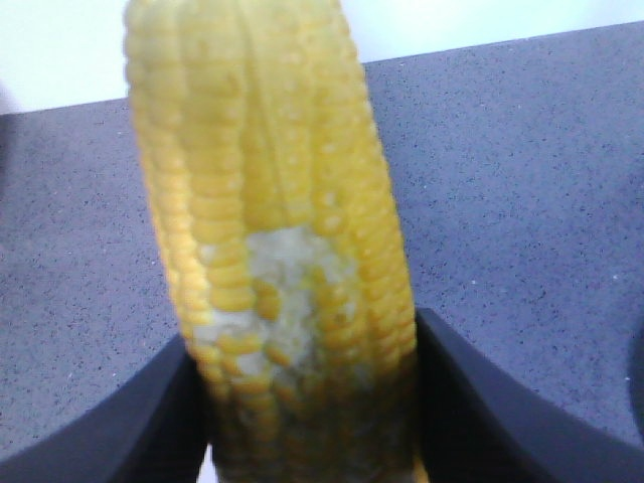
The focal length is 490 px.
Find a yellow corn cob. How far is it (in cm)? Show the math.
Pixel: (265, 165)
Opposite edges: (164, 262), (397, 216)
Apparent span = √((397 - 164)² + (262 - 216)²) = 237 px
True span ≈ 4.5 cm
Distance = focal length × true span / apparent span = 490 × 4.5 / 237 = 9.3 cm
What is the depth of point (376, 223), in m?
0.093
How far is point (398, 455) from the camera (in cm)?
10.2
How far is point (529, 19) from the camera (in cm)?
49.9
